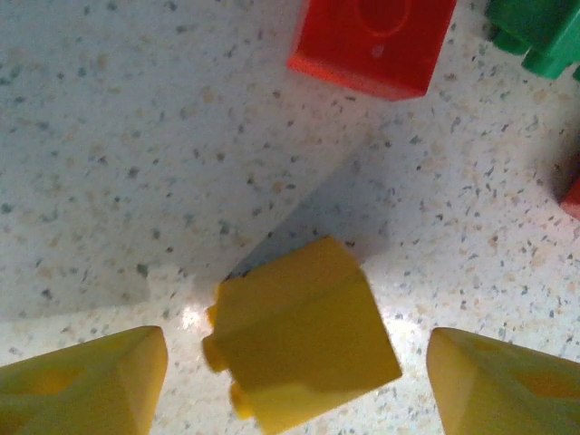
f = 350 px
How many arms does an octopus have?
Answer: Eight arms
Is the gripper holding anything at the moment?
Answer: No, its fingers are open around a block.
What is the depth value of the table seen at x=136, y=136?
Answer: 3.7 inches
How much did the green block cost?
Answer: The photo can't show what the block cost.
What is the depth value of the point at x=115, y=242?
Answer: 4.0 inches
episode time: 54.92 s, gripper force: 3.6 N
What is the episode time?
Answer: 54.92 s
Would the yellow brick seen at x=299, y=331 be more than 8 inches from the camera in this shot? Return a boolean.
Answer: false
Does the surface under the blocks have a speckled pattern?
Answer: Yes, it's speckled.
